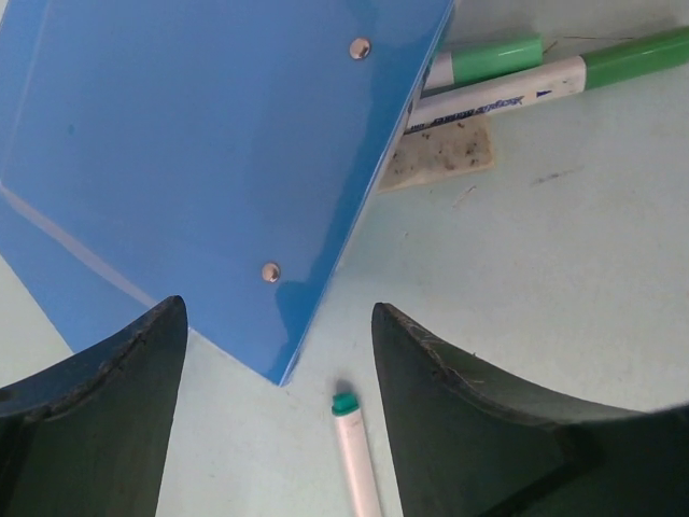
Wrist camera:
To get farther from the teal cap at [660, 51], which way should the gripper slide sideways in the camera's view, right or left? -> left
Placing a thin print of this photo face down on a lightbox and looking down through the paper, which side would the teal cap at [660, 51] appear on: right or left? -> left
